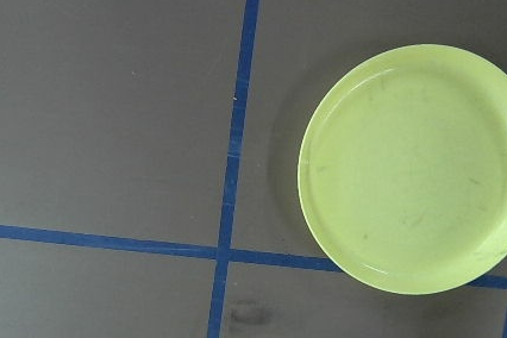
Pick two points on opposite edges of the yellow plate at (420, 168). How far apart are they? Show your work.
Physical size ≈ 18.4 cm
Opposite edges: (336, 84), (506, 254)
Size in pixels = √((506 - 336)² + (254 - 84)²) = 240 px
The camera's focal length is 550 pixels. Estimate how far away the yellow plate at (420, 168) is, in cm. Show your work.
Depth = focal length × physical size / size in pixels = 550 × 18.4 / 240 = 42.2 cm
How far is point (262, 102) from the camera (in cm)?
41.9
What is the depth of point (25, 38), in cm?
41.2
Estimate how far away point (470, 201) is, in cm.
42.6
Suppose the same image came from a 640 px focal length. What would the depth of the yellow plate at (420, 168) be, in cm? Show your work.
Depth = focal length × physical size / size in pixels = 640 × 18.4 / 240 = 49.1 cm
